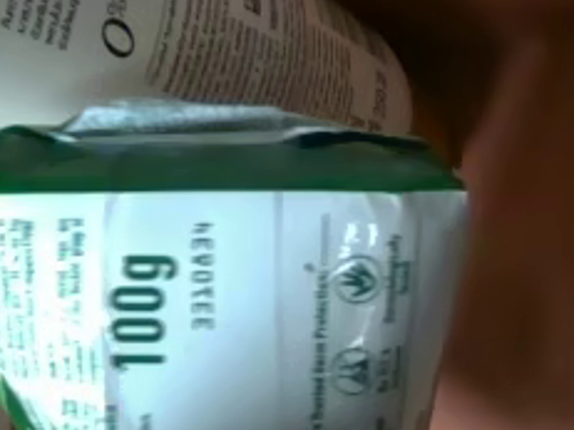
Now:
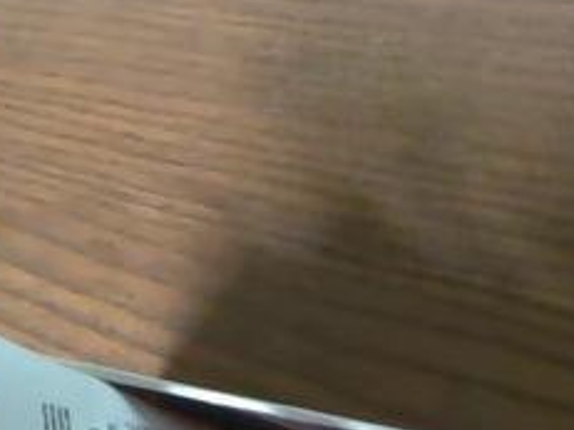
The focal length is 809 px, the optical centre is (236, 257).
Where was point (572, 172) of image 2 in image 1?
out of view
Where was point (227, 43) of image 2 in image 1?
out of view
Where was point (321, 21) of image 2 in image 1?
out of view
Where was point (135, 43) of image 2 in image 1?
out of view
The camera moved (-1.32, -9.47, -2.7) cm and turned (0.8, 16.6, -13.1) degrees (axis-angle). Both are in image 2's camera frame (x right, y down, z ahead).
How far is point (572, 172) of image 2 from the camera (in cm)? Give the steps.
Same point in image 1: out of view, so can't triangulate
Depth ≈ 23.5 cm
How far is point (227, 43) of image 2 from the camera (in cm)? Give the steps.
Same point in image 1: out of view, so can't triangulate
Depth ≈ 28.5 cm
